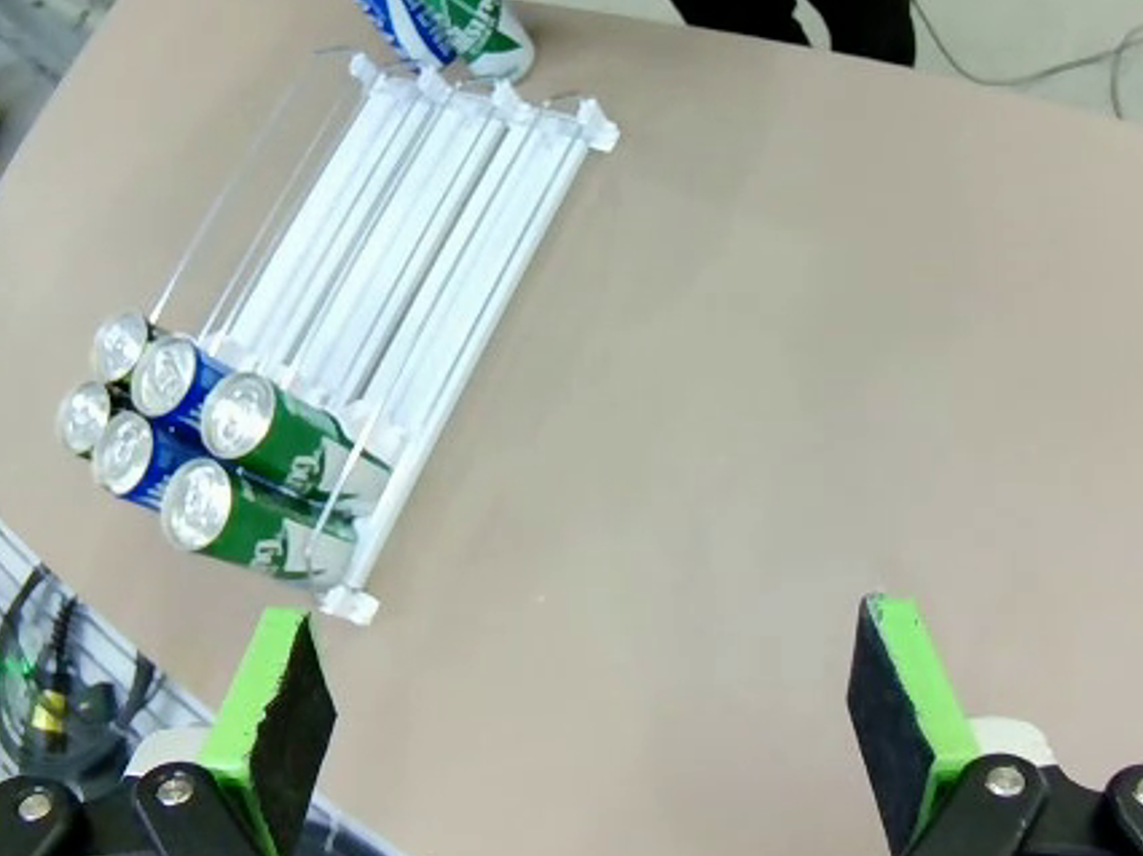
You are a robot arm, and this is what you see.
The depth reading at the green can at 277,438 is 51.5 cm.
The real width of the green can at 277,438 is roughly 4.8 cm.
